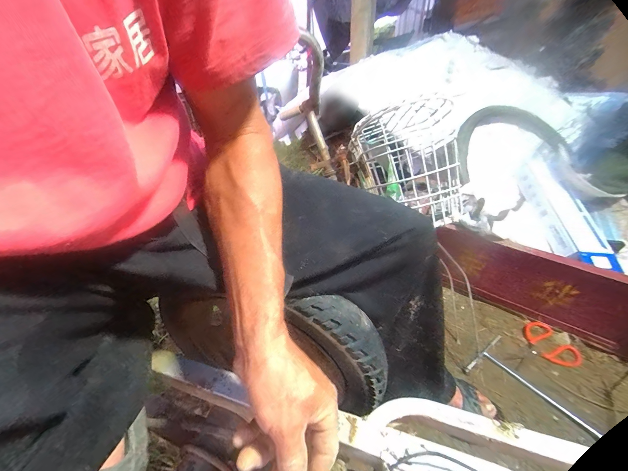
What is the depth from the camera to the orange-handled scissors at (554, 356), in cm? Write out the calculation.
Opposite edges: (526, 323), (578, 366)
Actual size across the line of sight ≈ 19.6 cm
Size in the image = √((578 - 526)² + (366 - 323)²) = 67 px
Focal length ≈ 270 px
Distance = focal length · actual size / size in the image = 270 · 19.6 / 67 = 79.0 cm
